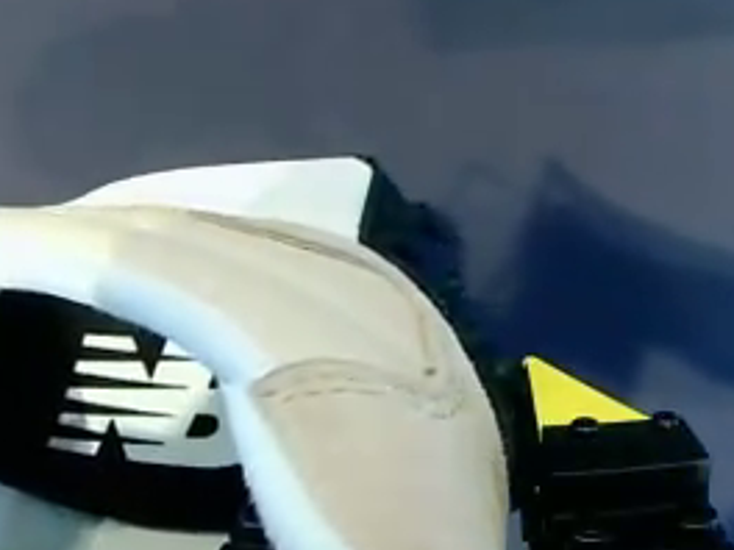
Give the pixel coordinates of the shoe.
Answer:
(54, 381)

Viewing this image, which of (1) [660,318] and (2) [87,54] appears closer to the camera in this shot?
(2) [87,54]

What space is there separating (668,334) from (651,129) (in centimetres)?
15.3

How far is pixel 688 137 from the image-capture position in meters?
0.380

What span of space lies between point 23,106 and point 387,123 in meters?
0.263

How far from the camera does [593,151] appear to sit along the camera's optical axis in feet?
1.234

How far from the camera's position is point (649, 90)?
377mm

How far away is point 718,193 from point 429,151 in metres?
0.226

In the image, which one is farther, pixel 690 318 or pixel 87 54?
pixel 690 318

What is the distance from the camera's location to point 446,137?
37.0cm

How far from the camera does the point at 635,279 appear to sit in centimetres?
38.1

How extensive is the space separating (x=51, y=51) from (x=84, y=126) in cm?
6.5

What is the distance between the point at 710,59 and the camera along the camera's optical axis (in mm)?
379

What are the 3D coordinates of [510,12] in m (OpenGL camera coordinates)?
(0.097, 0.182, -0.370)

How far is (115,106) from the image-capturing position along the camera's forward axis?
35.8 centimetres

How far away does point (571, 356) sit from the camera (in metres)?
0.380

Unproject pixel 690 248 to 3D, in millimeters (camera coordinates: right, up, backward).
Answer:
(234, 12, -383)
